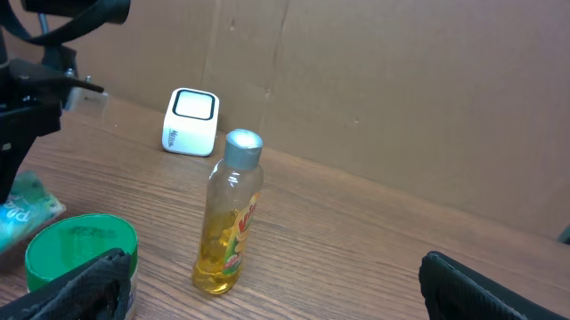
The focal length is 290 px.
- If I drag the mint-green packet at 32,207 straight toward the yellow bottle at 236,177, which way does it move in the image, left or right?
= right
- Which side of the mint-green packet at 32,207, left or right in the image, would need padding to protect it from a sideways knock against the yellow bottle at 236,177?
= right
